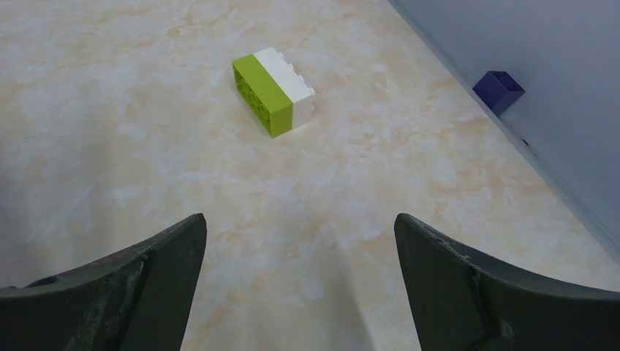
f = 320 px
larger camera distance pixel column 409, row 203 or pixel column 572, row 180: pixel column 572, row 180
Euclidean distance pixel column 572, row 180 to pixel column 66, row 262: 40.9 centimetres
pixel column 504, row 250 distance from viewpoint: 22.4 centimetres
